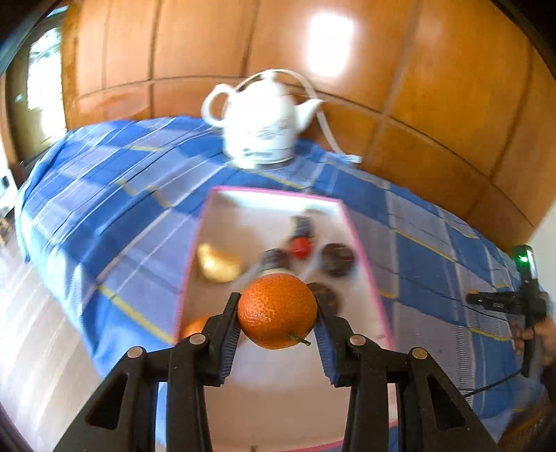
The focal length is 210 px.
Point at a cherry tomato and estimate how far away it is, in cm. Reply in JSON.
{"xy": [300, 245], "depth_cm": 24.6}
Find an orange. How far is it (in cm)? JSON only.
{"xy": [277, 308], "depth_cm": 8.9}
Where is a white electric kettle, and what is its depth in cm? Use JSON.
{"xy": [263, 123], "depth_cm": 34.1}
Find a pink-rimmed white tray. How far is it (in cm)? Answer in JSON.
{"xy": [277, 401], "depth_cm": 14.4}
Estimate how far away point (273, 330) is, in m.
0.087
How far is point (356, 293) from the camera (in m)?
0.233
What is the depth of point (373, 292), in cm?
20.7
